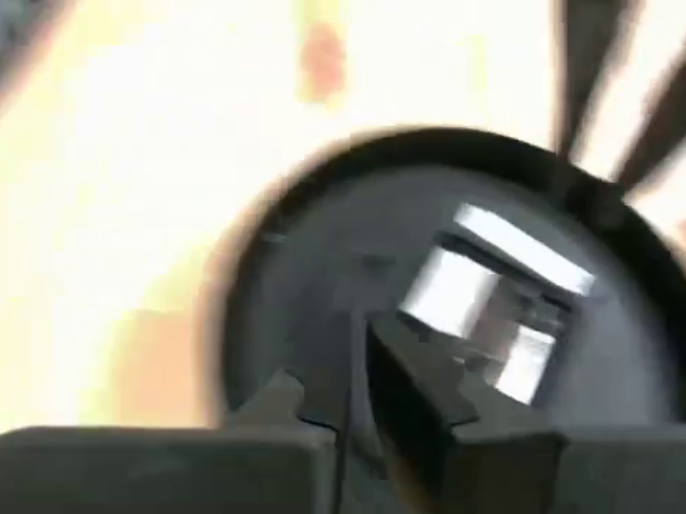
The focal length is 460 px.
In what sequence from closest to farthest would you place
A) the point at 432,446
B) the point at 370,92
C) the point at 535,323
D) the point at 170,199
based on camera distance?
the point at 432,446, the point at 535,323, the point at 170,199, the point at 370,92

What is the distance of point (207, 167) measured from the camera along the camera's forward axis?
261 mm

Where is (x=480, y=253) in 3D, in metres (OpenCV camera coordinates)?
(0.059, -0.002, 0.203)

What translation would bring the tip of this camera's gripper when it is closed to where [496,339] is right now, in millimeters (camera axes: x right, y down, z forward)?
(55, 14, 78)

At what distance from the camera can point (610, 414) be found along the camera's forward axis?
0.19 metres

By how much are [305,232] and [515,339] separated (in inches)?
3.86

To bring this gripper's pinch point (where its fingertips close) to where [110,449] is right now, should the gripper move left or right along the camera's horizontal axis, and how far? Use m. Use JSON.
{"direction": "left", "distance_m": 0.024}

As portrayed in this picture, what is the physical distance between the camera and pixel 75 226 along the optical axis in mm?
234

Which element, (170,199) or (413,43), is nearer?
(170,199)

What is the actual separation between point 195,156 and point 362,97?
11.3 centimetres

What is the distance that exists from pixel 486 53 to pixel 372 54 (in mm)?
83

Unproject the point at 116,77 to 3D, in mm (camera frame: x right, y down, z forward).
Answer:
(-145, -115, 291)

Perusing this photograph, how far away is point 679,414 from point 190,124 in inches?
11.20

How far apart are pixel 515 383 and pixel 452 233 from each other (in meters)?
0.07

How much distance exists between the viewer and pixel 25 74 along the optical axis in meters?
0.28

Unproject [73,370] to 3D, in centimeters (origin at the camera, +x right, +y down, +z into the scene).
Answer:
(-11.9, 5.0, 19.9)

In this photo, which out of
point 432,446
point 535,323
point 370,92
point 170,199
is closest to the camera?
point 432,446

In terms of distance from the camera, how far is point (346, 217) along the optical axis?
0.686ft

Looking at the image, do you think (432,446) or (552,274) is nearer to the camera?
(432,446)

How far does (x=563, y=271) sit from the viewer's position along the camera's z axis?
204mm

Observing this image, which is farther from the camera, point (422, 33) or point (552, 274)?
point (422, 33)

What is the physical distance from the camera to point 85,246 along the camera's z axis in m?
0.23

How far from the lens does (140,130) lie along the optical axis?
270mm

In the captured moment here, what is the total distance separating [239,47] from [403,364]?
11.84 inches

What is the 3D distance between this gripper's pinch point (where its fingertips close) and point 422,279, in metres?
0.09

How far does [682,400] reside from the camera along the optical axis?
0.646 ft

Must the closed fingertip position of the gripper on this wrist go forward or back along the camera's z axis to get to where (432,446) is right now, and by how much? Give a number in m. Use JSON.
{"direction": "back", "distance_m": 0.045}
